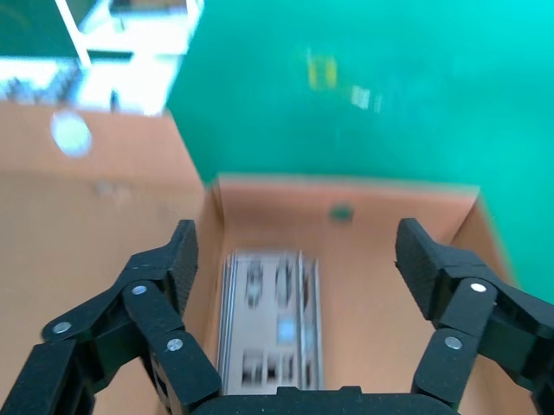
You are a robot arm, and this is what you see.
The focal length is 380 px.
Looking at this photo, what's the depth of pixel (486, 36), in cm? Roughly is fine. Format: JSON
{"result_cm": 47}
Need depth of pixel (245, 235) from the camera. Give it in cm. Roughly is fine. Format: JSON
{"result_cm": 28}
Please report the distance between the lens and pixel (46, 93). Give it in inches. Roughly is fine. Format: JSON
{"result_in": 22}
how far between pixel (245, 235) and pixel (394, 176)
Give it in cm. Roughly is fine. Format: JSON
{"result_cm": 14}
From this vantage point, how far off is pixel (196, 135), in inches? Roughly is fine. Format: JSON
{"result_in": 14}
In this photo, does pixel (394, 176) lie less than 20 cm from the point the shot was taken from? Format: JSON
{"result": false}
